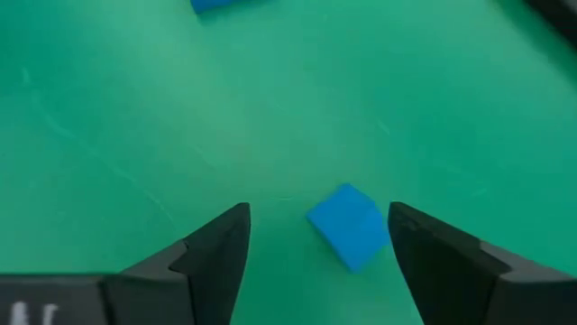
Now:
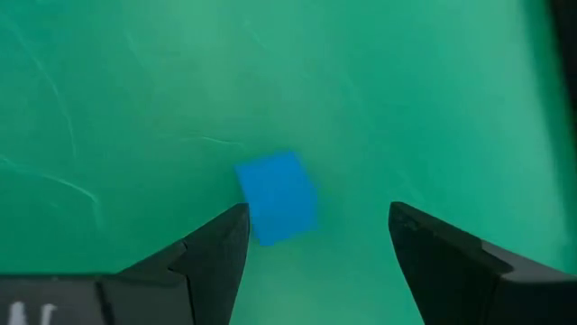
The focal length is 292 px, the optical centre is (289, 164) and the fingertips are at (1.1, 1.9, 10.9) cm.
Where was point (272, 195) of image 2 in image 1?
[345, 225]
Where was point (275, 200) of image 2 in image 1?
[349, 229]
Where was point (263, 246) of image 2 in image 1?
[350, 273]
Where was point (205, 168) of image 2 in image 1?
[283, 223]
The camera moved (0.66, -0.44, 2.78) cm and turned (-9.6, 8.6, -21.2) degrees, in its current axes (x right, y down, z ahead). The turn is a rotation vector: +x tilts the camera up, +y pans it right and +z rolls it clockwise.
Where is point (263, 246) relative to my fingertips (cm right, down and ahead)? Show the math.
Same point in image 1: (350, 273)
Lens distortion: small
Without the rotation = (350, 273) rotated by (9.6, -8.6, 21.2) degrees = (272, 226)
Shift in y = 226 - 246 = -20 px
Pixels from centre = 226 - 164 = 62 px
Depth = (focal length * move down - pixels from centre * move ahead) / shift = (292 * (-0.44) - 62 * 2.78) / (-20) = (-128.48 - 172.36) / (-20) = -300.84 / (-20) = 15.0 cm
Right of the camera = (x - centre x) * depth / focal length = (263 - 289) * 15.0 / 292 = -1.3 cm
Down from the camera = (y - centre y) * depth / focal length = (246 - 164) * 15.0 / 292 = 4.2 cm
From the fingertips = (right, down, depth) - fingertips = (-1.3, 4.2, 15.0) - (1.1, 1.9, 10.9) = (-2.4, 2.3, 4.1) cm
Between the fingers? no
